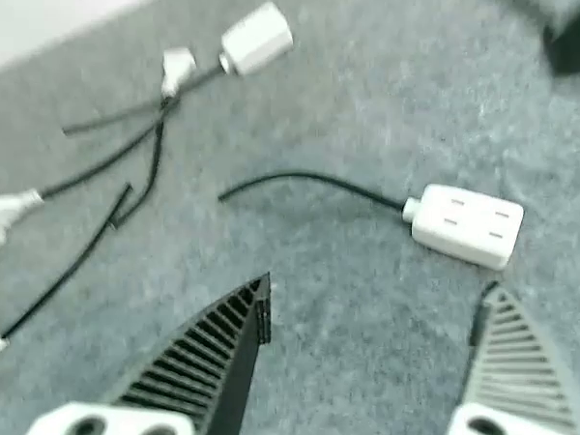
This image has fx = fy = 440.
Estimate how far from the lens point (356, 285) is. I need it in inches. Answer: Close to 9.4 in.
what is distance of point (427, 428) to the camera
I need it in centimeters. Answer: The camera is 20.1 cm from point (427, 428).
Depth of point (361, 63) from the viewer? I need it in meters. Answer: The depth is 0.310 m.
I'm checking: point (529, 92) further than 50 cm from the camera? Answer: No.
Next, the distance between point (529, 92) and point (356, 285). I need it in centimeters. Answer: Looks like 15.8 cm.
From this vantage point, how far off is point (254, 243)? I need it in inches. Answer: Looks like 10.6 in.
